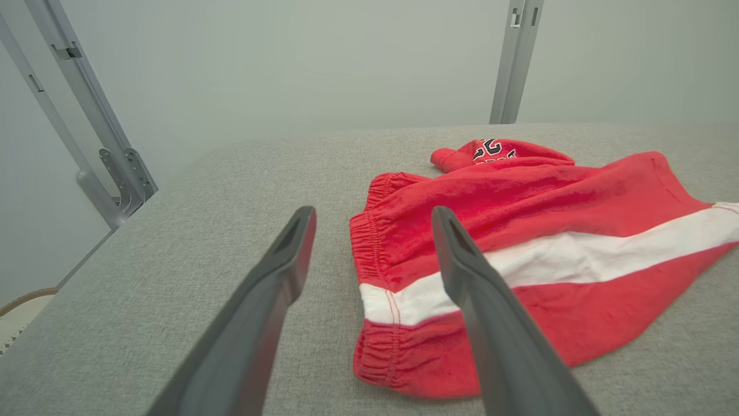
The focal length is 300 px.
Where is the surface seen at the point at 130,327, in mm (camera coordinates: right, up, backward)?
(-171, -86, -203)

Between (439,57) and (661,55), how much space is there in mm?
526

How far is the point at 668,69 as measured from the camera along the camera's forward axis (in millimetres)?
660

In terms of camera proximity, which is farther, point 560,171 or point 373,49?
point 373,49

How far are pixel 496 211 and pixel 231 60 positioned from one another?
0.708 m

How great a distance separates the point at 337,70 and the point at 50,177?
2.232 feet

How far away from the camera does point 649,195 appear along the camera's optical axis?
0.247 m

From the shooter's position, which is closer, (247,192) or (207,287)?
(207,287)

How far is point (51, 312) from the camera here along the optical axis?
8.92 inches

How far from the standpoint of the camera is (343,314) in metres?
0.198

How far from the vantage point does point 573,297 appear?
17.9 cm

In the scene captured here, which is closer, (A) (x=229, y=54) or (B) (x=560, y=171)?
(B) (x=560, y=171)

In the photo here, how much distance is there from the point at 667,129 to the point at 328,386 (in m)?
0.552

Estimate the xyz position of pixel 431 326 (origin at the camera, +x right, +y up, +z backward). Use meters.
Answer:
(0.033, -0.061, -0.154)

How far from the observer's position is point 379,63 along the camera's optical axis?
668mm

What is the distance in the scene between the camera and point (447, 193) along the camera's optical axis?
19.9 centimetres

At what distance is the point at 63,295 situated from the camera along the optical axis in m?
0.241

